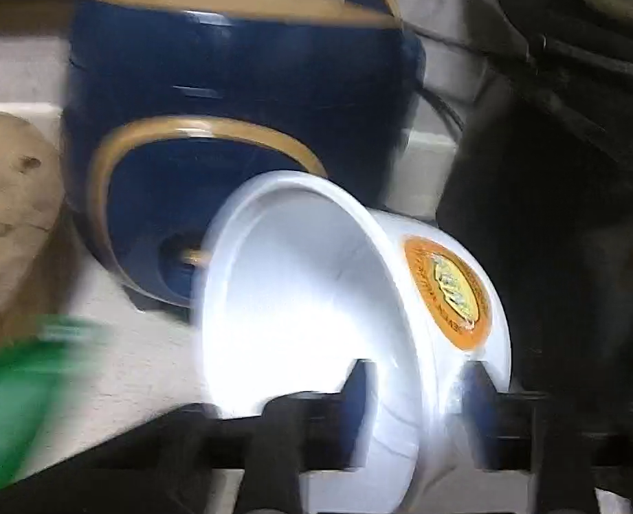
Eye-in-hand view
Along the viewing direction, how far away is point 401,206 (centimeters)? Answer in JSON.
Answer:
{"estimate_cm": 46.0}
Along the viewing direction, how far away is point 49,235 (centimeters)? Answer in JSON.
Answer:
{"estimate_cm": 27.5}
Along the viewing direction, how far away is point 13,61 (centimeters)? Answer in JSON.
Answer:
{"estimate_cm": 42.0}
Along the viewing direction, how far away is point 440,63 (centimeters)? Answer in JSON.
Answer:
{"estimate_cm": 43.5}
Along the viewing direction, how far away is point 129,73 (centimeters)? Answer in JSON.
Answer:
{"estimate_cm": 21.5}
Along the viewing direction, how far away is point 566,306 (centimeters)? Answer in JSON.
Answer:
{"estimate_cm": 21.9}
